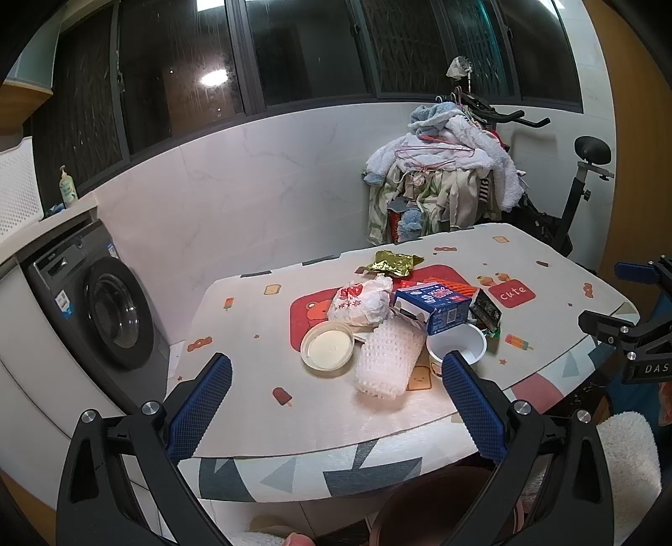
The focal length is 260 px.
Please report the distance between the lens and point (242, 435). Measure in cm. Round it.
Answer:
30 centimeters.
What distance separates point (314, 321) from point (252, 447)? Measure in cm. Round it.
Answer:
27 centimeters.
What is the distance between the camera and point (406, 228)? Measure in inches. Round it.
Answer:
42 inches.
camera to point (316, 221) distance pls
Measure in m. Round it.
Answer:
1.35 meters.
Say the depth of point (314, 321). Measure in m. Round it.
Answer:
0.50 meters.
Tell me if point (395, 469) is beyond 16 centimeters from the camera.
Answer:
Yes.
